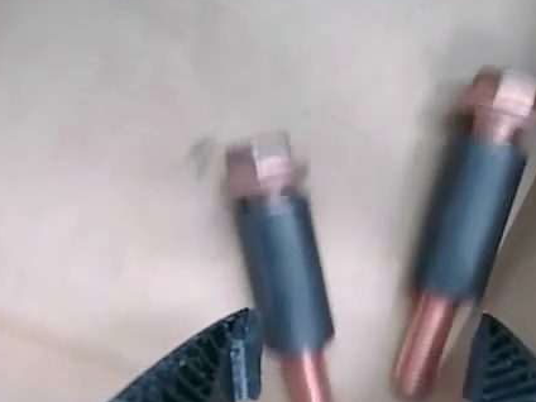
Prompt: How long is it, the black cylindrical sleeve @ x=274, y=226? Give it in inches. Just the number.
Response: 1.5

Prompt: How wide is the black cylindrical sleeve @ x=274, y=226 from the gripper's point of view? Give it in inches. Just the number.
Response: 0.7

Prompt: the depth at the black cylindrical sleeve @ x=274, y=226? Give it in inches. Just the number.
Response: 5.4

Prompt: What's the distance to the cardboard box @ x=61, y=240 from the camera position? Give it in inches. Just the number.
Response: 6.1

